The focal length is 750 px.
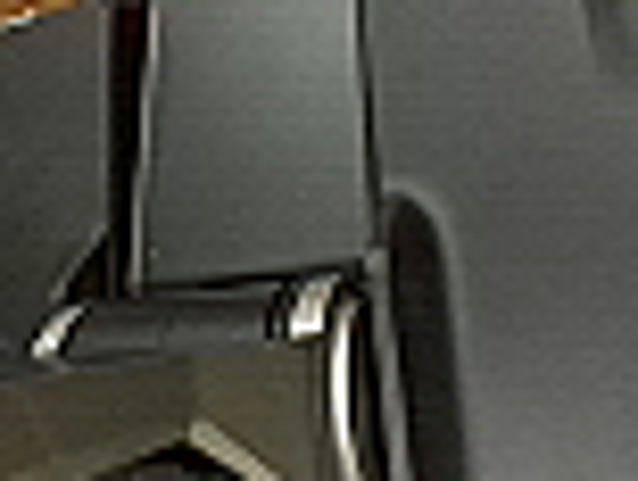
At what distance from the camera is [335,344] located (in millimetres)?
343

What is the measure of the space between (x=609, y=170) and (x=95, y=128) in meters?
0.334

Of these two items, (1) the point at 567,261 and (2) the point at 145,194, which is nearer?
(1) the point at 567,261

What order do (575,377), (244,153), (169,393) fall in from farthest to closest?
(244,153)
(575,377)
(169,393)

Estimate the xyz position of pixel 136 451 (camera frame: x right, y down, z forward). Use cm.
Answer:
(-5.5, 6.3, 22.4)

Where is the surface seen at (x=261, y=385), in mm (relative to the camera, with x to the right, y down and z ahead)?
(-23, 57, 296)

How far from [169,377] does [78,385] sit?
46 mm

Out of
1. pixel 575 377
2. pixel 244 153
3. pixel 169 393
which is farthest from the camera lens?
pixel 244 153

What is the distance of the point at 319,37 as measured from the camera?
50.9 centimetres

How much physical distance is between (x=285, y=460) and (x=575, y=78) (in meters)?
0.256

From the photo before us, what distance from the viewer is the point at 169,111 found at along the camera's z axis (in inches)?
21.23

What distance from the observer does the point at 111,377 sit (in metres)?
0.220

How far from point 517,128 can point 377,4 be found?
0.118 metres

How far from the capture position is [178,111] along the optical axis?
537mm

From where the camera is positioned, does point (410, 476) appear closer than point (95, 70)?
Yes

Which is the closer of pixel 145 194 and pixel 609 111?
pixel 609 111

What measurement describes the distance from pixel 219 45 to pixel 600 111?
0.882ft

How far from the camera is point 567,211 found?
40.5 cm

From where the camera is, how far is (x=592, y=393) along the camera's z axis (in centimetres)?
39.8

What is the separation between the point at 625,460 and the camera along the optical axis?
394 mm

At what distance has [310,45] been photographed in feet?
1.671

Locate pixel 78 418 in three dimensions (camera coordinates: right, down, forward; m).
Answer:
(-0.066, 0.049, 0.204)

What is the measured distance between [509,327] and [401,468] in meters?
0.093
